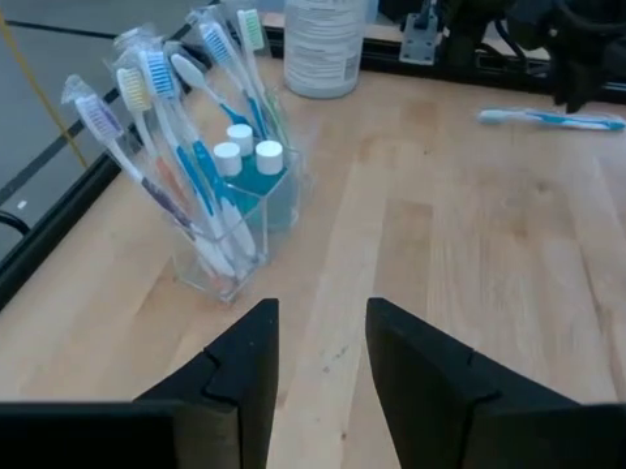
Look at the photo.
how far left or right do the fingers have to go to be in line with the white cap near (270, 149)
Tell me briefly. 2.0 centimeters left, more or less.
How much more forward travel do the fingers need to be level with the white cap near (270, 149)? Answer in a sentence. The white cap near (270, 149) is 26.1 centimeters ahead.
